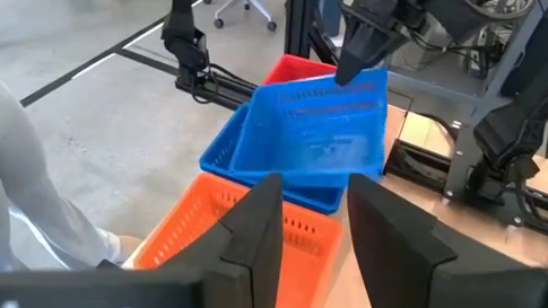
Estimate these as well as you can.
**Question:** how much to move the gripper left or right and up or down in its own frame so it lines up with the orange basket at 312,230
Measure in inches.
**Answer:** Right by 0.5 in and down by 6.1 in

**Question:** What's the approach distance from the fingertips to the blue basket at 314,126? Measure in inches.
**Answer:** Approximately 12.2 in

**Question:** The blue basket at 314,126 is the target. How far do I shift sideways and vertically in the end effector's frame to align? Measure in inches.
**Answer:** Right by 0.8 in and down by 3.7 in

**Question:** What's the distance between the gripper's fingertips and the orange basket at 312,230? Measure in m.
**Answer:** Approximately 0.245 m

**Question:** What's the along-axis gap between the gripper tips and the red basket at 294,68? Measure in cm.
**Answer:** Approximately 42.4 cm

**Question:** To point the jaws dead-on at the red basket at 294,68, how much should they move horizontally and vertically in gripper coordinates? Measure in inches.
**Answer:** Left by 0.1 in and down by 1.8 in

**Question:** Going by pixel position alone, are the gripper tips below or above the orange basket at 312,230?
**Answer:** Above

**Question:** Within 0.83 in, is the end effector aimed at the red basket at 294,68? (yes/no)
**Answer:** No

